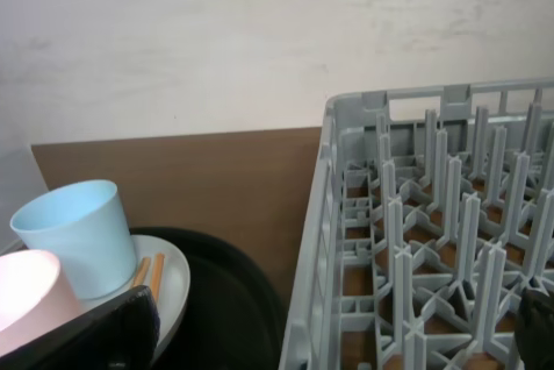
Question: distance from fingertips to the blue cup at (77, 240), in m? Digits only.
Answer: 0.275

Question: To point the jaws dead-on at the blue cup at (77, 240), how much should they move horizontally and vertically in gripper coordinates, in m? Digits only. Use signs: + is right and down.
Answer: -0.198, 0.097

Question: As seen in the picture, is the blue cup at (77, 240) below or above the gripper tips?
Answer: above

